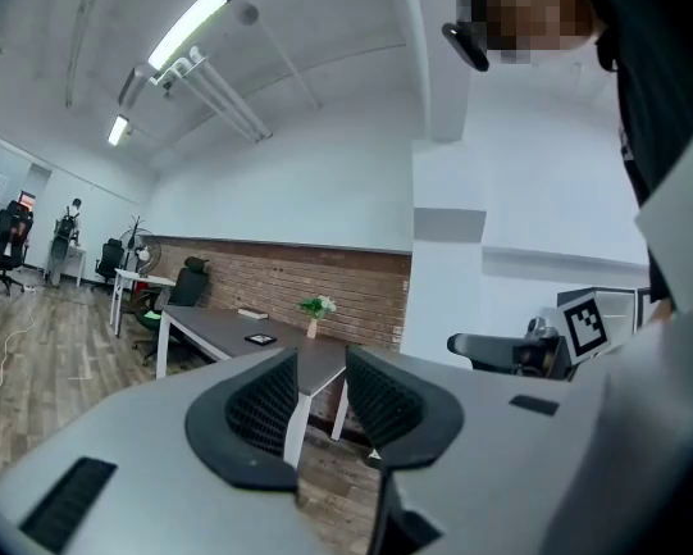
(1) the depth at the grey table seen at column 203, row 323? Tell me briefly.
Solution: Looks like 0.96 meters.
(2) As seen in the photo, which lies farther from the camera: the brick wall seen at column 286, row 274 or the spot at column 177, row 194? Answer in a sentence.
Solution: The spot at column 177, row 194 is further away.
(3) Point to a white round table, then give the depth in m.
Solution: I don't see a white round table.
